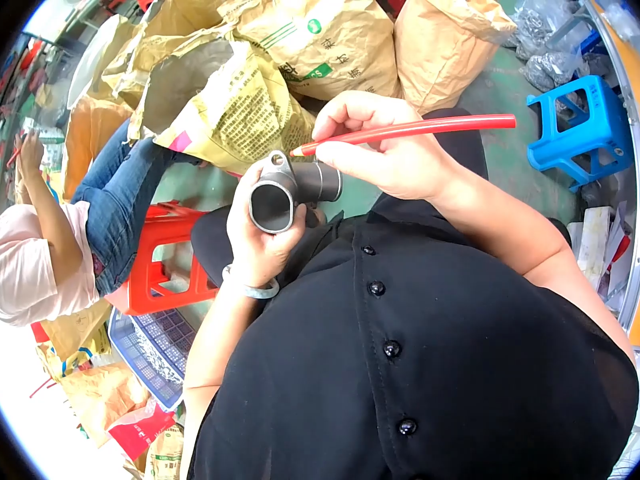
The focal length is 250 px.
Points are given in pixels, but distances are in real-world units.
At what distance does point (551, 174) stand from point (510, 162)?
0.26 metres

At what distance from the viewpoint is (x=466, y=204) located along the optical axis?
0.17 meters

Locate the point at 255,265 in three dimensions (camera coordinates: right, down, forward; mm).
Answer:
(-64, 25, 234)

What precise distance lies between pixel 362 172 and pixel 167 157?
61.4 cm

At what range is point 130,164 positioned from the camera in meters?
0.46

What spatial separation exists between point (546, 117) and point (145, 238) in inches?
59.28

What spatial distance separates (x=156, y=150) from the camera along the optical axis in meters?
0.51

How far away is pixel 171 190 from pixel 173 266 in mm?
374

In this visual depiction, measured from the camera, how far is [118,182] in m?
0.44

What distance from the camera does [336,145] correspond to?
16.2cm

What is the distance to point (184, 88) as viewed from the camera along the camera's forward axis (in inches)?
21.15

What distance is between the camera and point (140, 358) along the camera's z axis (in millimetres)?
907

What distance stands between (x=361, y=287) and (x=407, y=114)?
121 mm

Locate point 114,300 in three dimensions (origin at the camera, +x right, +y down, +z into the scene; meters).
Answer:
(-1.043, 0.303, 0.883)

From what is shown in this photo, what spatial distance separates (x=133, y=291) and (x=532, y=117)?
1.74 m

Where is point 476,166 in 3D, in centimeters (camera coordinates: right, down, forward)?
(28.6, -13.6, 36.9)

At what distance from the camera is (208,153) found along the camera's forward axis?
0.47 m

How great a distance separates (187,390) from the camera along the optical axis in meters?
0.24
